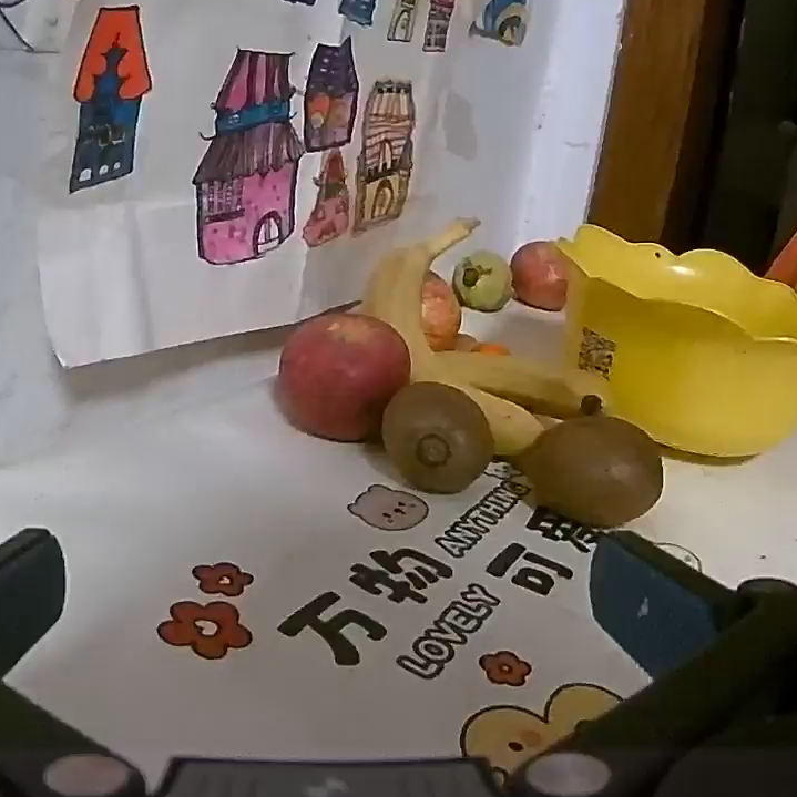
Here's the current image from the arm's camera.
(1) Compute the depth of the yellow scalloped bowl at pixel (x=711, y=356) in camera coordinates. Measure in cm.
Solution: 41 centimeters.
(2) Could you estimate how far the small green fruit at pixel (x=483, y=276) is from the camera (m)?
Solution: 0.69 meters.
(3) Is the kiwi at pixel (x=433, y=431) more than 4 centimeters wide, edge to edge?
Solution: Yes.
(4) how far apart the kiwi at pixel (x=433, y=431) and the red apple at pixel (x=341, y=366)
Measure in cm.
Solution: 6 centimeters.
